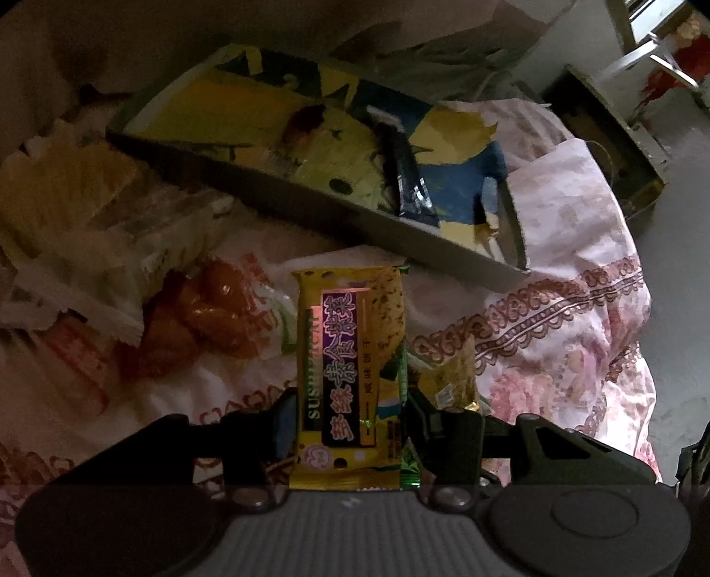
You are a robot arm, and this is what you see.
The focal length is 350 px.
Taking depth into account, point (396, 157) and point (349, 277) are 20 cm apart.
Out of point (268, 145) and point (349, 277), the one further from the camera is point (268, 145).
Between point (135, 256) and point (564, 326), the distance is 39 cm.
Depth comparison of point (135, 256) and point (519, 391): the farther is point (519, 391).
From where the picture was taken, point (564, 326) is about 33 cm away.
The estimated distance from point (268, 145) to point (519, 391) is 33 cm.
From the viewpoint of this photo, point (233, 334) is 17 cm away.
